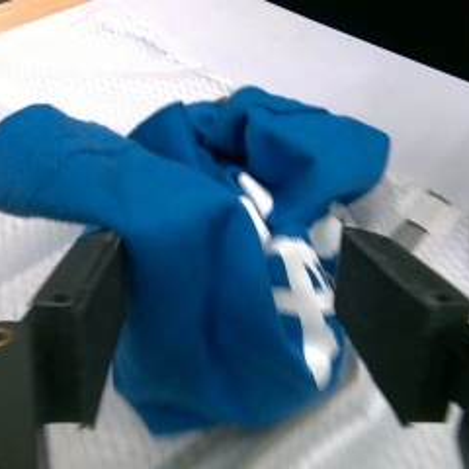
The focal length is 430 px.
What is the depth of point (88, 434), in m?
0.166
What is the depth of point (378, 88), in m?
0.329
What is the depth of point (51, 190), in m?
0.109
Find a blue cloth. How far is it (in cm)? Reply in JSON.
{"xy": [213, 366], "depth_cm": 11.4}
